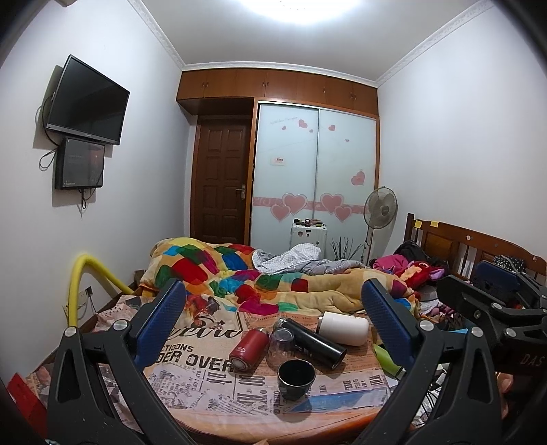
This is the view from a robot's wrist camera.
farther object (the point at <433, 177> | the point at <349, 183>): the point at <349, 183>
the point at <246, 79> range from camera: 2.11 meters
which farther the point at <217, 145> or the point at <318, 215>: the point at <217, 145>
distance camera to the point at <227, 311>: 0.74 meters
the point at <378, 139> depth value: 2.26 meters
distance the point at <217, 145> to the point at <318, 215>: 1.74 meters
